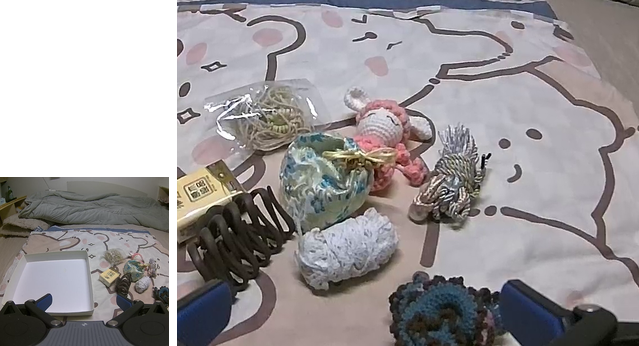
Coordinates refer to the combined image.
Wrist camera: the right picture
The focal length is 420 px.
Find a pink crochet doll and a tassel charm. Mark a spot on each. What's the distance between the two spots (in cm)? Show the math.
Pink crochet doll: at (387, 133), depth ~ 40.3 cm
Tassel charm: at (450, 184), depth ~ 36.7 cm
Offset across the image ~ 7.3 cm
Depth offset = 40.3 - 36.7 = 3.6 cm
Distance = sqrt(offset across the image**2 + depth offset**2) = sqrt(7.3**2 + 3.6**2) = 8.1 cm
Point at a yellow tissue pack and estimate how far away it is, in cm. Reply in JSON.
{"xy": [195, 203], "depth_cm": 34.0}
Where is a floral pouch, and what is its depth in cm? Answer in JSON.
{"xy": [326, 186], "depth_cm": 33.9}
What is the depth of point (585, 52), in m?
0.57
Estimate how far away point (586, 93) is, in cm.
50.3
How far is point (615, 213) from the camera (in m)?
0.38
